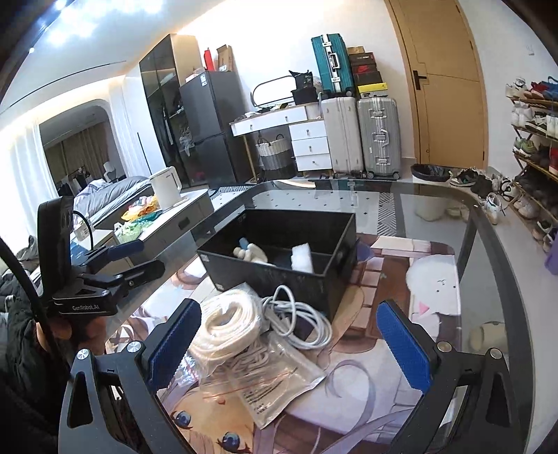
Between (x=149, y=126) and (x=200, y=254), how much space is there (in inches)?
129.69

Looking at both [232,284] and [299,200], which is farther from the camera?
[299,200]

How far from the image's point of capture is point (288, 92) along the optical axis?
1.887 meters

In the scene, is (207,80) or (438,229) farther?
(207,80)

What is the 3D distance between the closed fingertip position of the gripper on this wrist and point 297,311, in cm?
8.7

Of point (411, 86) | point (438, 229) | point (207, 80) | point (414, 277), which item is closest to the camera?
point (414, 277)

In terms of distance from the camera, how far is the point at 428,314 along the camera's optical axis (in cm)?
19.3

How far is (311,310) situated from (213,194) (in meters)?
2.426

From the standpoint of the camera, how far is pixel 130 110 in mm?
2202

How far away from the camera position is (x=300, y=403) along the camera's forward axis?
0.150m

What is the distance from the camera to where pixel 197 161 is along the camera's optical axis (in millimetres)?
2456

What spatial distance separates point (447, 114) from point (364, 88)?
98.7 centimetres

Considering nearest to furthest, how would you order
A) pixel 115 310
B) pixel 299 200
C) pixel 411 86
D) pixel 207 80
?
pixel 115 310
pixel 299 200
pixel 411 86
pixel 207 80

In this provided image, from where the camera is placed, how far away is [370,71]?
1.321 meters

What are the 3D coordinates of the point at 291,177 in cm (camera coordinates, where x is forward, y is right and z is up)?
(220.7, 1.6, 68.2)

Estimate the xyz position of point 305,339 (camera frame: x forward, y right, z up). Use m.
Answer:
(0.209, 0.016, -0.103)

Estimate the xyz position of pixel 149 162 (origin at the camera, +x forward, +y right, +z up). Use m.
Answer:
(2.705, -2.240, 1.258)

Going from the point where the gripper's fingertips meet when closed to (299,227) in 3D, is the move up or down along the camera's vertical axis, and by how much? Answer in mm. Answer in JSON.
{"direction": "up", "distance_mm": 57}

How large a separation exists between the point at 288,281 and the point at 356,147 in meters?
1.818

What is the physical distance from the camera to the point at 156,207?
45.51 inches

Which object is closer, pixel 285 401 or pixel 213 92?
pixel 285 401

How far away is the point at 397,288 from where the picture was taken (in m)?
0.237

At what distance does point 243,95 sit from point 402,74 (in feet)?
5.970

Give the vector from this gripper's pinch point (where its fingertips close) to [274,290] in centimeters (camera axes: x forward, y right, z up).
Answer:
(9.3, -1.7, -1.5)

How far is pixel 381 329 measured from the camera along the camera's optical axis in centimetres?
10.0

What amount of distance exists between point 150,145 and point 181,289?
10.833 feet

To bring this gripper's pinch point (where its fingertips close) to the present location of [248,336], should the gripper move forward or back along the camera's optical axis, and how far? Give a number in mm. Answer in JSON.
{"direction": "forward", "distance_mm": 30}
